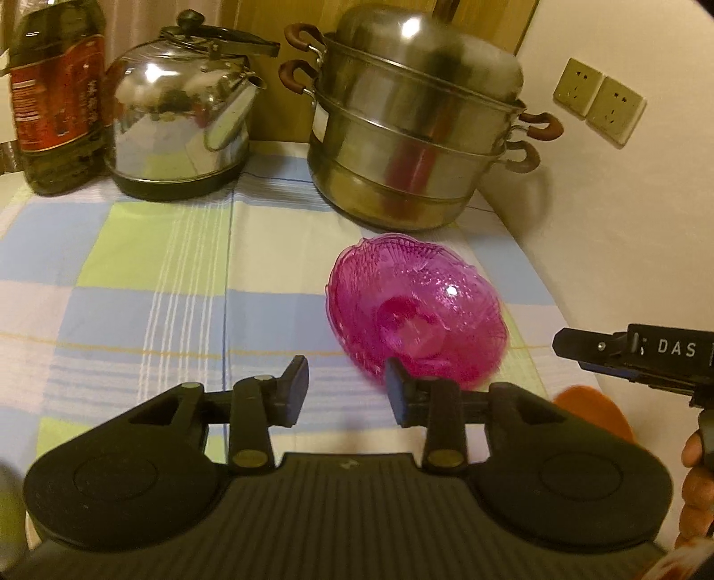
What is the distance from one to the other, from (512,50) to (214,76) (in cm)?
54.4

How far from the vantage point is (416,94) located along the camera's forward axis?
1.002 ft

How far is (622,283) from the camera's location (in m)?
0.337

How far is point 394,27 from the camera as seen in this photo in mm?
273

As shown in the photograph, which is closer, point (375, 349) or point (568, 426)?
point (568, 426)

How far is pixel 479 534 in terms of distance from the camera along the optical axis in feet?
0.128

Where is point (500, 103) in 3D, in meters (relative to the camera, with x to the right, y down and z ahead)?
(0.170, -0.201, 0.309)

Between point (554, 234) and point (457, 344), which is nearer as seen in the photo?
point (457, 344)

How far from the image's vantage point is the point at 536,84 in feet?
1.492

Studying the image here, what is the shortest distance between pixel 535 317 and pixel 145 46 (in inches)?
25.50

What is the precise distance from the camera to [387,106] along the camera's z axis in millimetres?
323

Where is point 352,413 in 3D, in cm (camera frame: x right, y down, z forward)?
(0.3, 11.0, 26.8)

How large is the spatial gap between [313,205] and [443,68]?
0.250m

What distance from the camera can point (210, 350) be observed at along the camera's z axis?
275 millimetres

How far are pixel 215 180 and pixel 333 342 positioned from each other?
26.8 cm

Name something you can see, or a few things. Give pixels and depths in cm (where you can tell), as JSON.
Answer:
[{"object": "wall", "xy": [625, 214], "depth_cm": 32.8}, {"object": "pink patterned glass bowl", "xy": [415, 308]}, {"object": "tall steamer pot", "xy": [420, 134], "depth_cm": 33.7}, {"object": "orange dish", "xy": [589, 411], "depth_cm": 23.9}, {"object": "steel kettle", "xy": [179, 130], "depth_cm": 33.3}, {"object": "checked tablecloth", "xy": [170, 277], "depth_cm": 31.4}]

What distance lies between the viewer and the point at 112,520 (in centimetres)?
3.4

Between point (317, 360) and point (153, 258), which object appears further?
point (153, 258)
